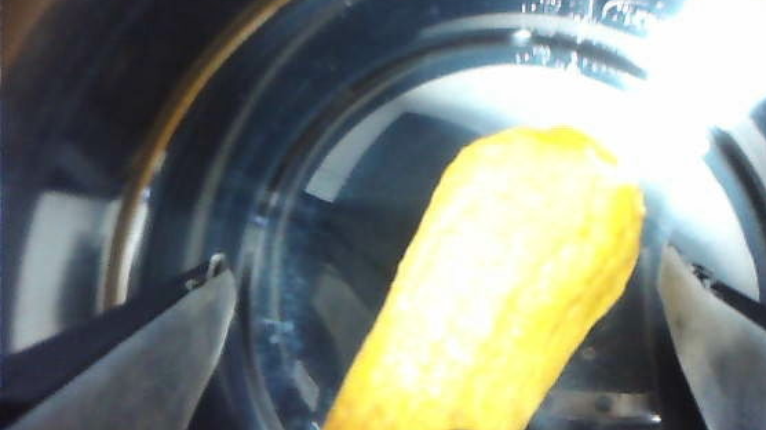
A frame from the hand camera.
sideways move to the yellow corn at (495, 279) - Right: 0.007 meters
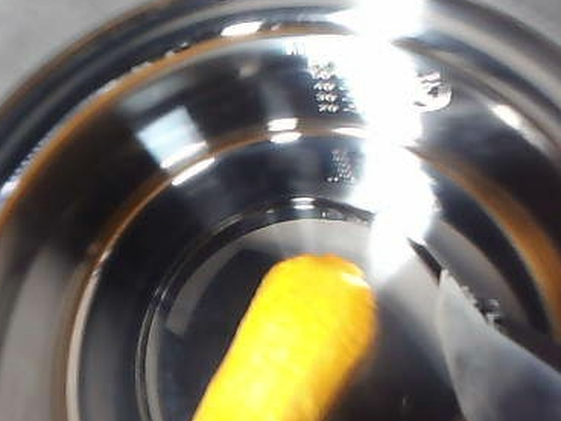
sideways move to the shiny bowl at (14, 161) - Left: 0.067 meters
